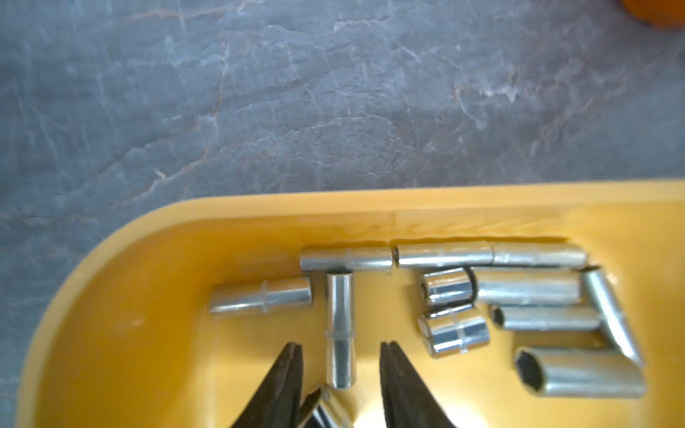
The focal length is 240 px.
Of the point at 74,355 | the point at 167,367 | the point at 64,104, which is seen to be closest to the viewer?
the point at 74,355

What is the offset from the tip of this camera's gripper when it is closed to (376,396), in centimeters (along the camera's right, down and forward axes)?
(1.8, 3.4, 2.5)

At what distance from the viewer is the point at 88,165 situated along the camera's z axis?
0.134 m

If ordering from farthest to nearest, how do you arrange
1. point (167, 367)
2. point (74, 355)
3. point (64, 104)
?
point (64, 104) → point (167, 367) → point (74, 355)

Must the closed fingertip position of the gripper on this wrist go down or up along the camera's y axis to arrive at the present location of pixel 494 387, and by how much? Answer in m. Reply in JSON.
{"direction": "down", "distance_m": 0.031}

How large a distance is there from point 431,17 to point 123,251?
185mm

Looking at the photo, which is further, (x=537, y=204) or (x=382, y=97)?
(x=382, y=97)

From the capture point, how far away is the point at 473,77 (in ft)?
0.464

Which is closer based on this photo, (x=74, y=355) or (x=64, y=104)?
(x=74, y=355)

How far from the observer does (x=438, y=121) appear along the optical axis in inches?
5.46

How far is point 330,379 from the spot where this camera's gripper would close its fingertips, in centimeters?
2.8

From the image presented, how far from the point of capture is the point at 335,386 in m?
0.111

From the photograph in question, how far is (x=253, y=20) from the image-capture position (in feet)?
0.471

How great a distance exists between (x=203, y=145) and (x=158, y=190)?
0.034 meters

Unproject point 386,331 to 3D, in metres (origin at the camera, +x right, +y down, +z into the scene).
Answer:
(0.024, 0.055, 0.123)

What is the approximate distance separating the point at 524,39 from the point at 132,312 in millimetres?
232

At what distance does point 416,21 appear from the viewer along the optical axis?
145mm

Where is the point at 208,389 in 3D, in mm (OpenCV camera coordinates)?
(-65, 80, 118)

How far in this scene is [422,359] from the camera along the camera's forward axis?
0.401 ft

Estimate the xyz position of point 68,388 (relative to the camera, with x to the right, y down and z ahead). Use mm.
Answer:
(-76, 45, 67)

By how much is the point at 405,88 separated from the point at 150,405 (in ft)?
0.609

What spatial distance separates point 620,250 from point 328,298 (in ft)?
0.477

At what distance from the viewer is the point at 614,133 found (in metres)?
0.139

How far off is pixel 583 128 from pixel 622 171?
3.1cm

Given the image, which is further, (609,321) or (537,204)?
(609,321)

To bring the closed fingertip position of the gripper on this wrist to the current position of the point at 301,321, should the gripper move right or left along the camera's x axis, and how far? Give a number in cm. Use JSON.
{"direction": "left", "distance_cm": 2.0}

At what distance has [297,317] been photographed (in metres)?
0.123
